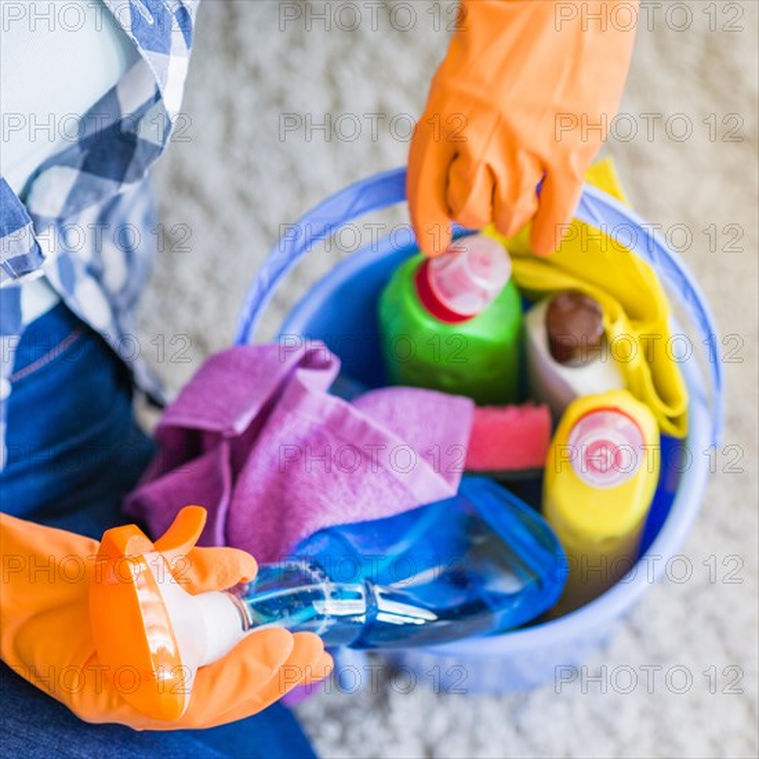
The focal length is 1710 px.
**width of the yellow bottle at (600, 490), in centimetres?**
~6.6 cm

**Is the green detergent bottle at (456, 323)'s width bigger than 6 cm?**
Yes

